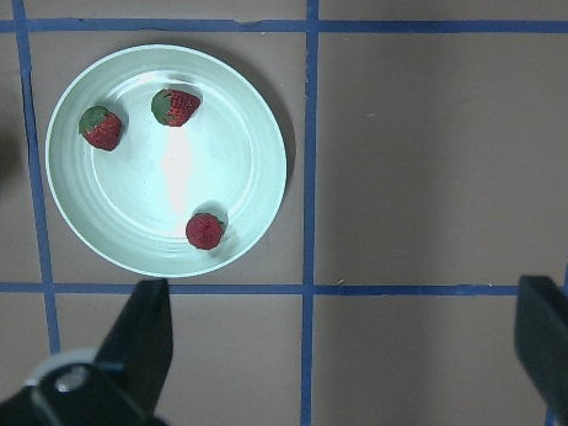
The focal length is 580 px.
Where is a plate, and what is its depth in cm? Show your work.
Pixel: (133, 201)
Endpoints: (46, 161), (285, 161)
Apparent size = 285 - 46 = 239 px
Actual size ≈ 19.6 cm
Distance = focal length · actual size / apparent size = 580 · 19.6 / 239 = 47.6 cm
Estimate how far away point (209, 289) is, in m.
0.53
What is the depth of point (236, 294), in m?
0.53
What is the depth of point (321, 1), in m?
0.46
